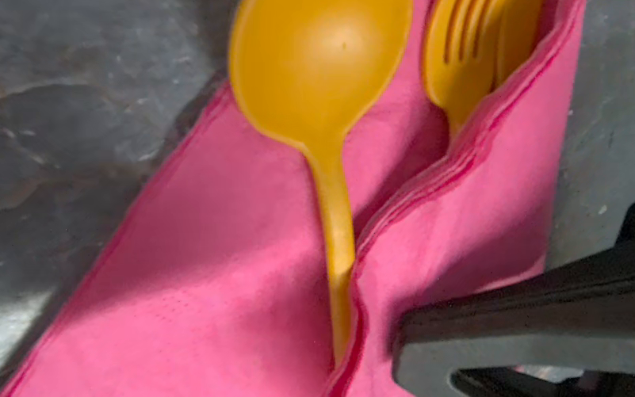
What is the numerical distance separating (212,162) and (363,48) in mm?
39

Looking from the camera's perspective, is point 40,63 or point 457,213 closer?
point 40,63

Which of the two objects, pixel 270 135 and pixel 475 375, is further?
pixel 475 375

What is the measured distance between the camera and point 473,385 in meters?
0.140

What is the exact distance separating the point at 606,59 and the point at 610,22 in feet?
0.036

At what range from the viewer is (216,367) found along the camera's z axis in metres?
0.132

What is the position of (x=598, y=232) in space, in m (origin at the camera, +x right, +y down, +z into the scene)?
(0.107, 0.012, 0.198)

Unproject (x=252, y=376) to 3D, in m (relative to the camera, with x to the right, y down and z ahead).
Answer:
(-0.016, 0.042, 0.137)

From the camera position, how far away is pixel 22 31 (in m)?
0.093

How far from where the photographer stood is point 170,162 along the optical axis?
0.112 metres

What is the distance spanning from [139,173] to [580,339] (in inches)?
4.16

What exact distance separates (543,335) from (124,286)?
97mm

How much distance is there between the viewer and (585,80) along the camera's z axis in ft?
0.541

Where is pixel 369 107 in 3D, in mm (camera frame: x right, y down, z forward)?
(12, -19, 120)

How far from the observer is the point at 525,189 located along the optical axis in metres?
0.146

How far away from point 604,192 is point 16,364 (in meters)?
0.188

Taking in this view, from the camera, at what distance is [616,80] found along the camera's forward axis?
0.565 ft

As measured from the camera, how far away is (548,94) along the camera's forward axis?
0.136 metres

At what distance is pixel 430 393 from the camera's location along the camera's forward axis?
141 millimetres

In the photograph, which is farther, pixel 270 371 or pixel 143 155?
pixel 270 371

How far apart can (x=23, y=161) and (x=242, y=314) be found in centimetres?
5.7
